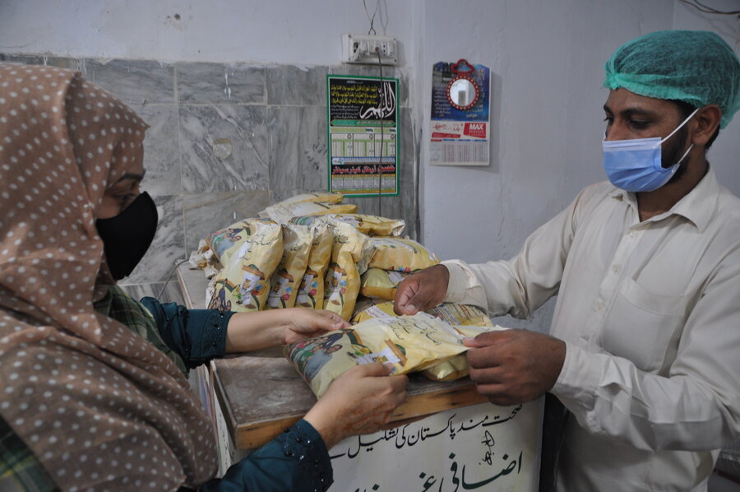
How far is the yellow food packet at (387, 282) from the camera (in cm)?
170.7
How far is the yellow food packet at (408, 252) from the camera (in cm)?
184.4
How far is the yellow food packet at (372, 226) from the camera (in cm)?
210.2
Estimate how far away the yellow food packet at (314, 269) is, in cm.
164.7
